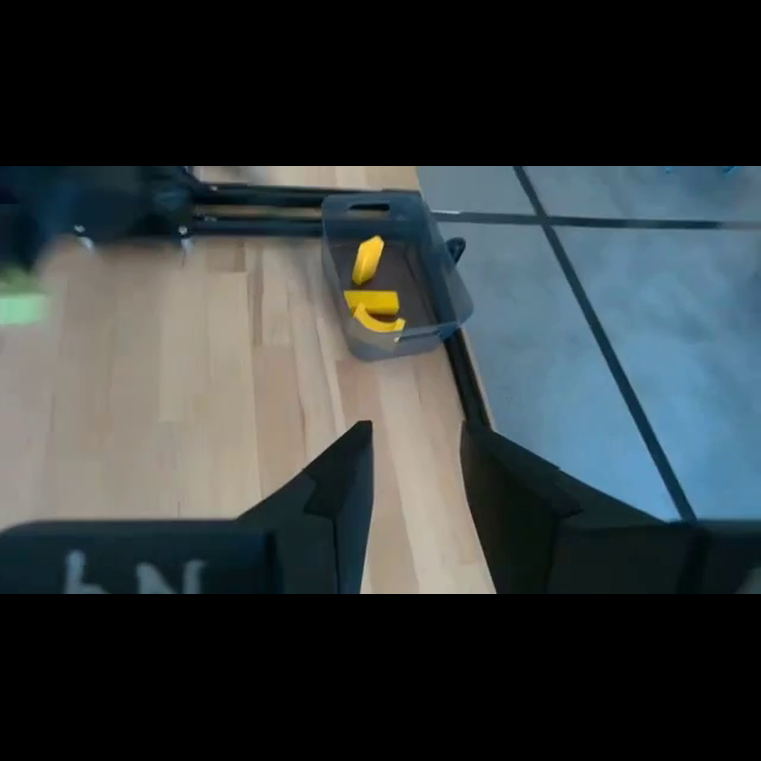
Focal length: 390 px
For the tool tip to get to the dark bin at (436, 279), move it sixty-one millimetres to the right, zero millimetres up and four hundred thirty-one millimetres forward.
